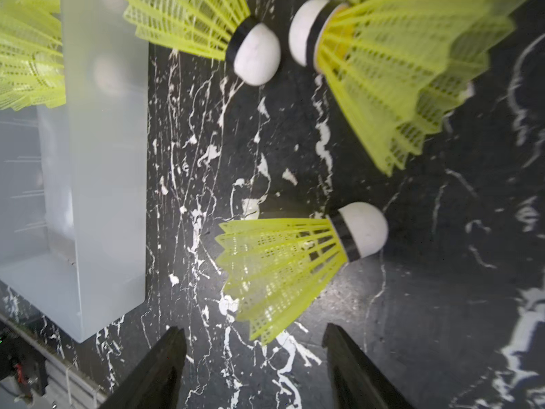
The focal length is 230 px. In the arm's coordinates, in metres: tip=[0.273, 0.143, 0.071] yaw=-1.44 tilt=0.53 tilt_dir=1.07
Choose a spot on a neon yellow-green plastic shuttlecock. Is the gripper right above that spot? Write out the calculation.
Neon yellow-green plastic shuttlecock: at (14, 39)
Where the gripper would land: (297, 275)
Offset right in the picture: about -0.175 m
Offset up in the picture: about 0.141 m
Picture right, in the arm's axes = (cos(yaw), sin(yaw)) = (cos(-1.44), sin(-1.44)) = (0.130, -0.991)
Picture up, in the arm's axes = (-sin(yaw), cos(yaw)) = (0.991, 0.130)
Move = offset right * picture right + offset up * picture up = -0.175 * (0.130, -0.991) + 0.141 * (0.991, 0.130) = (0.117, 0.192) m
New position = tip + move = (0.273, 0.143) + (0.117, 0.192) = (0.390, 0.335) m
Distance to move = sqrt(0.117^2 + 0.192^2) = 0.225 m
Lined up (within 0.02 m)? 0.225 >= 0.02, so no
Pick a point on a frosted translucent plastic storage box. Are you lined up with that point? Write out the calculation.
Frosted translucent plastic storage box: at (59, 164)
Where the gripper would land: (297, 275)
Offset right in the picture: about -0.268 m
Offset up in the picture: about 0.068 m
Picture right, in the arm's axes = (cos(yaw), sin(yaw)) = (cos(-1.44), sin(-1.44)) = (0.130, -0.991)
Picture up, in the arm's axes = (-sin(yaw), cos(yaw)) = (0.991, 0.130)
Move = offset right * picture right + offset up * picture up = -0.268 * (0.130, -0.991) + 0.068 * (0.991, 0.130) = (0.033, 0.274) m
New position = tip + move = (0.273, 0.143) + (0.033, 0.274) = (0.306, 0.417) m
Distance to move = sqrt(0.033^2 + 0.274^2) = 0.276 m
Lined up (within 0.02 m)? 0.276 >= 0.02, so no
